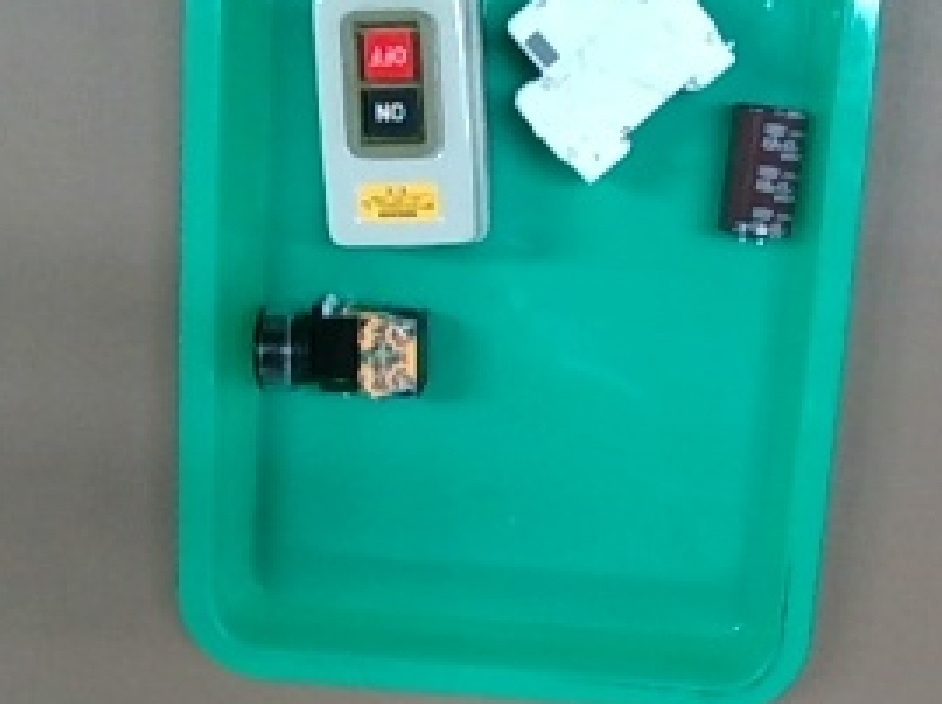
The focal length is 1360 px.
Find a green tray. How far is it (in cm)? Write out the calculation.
Location: (583, 520)
Edge pixels: (183, 258), (849, 311)
Size in pixels = √((849 − 183)² + (311 − 258)²) = 668 px
True size ≈ 26.2 cm
Depth = focal length × true size / size in pixels = 1360 × 26.2 / 668 = 53.3 cm
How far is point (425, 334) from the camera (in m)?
0.552
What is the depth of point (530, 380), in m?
0.571
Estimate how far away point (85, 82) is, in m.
0.544
